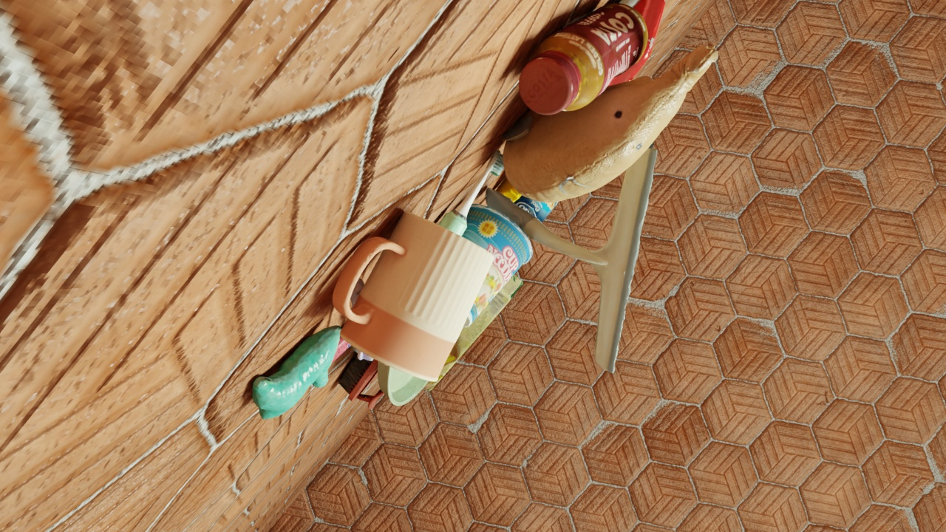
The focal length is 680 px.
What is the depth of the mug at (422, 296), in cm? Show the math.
Opposite edges: (438, 224), (371, 357)
Actual size ≈ 11.1 cm
Size in the image = sqrt((438 - 371)^2 + (357 - 224)^2) = 149 px
Distance = focal length * actual size / size in the image = 680 * 11.1 / 149 = 50.7 cm
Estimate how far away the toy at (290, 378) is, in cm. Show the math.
Opposite edges: (252, 399), (341, 329)
Actual size ≈ 9.1 cm
Size in the image = sqrt((341 - 252)^2 + (399 - 329)^2) = 113 px
Distance = focal length * actual size / size in the image = 680 * 9.1 / 113 = 54.8 cm
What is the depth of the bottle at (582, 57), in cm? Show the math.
Opposite edges: (525, 104), (663, 0)
Actual size ≈ 13.5 cm
Size in the image = sqrt((663 - 525)^2 + (104 - 0)^2) = 173 px
Distance = focal length * actual size / size in the image = 680 * 13.5 / 173 = 53.1 cm
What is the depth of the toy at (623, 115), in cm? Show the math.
Opposite edges: (504, 147), (718, 56)
Actual size ≈ 20.7 cm
Size in the image = sqrt((718 - 504)^2 + (147 - 56)^2) = 233 px
Distance = focal length * actual size / size in the image = 680 * 20.7 / 233 = 60.4 cm
